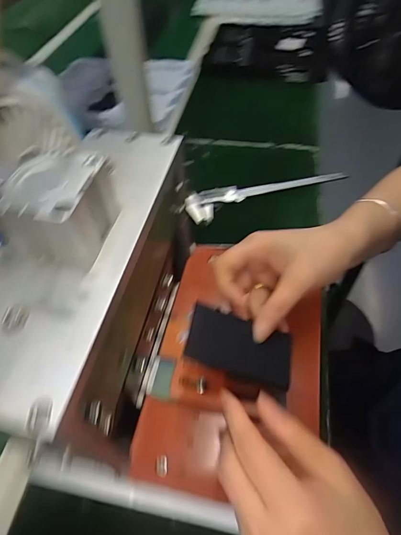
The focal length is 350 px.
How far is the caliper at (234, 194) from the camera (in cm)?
61.3
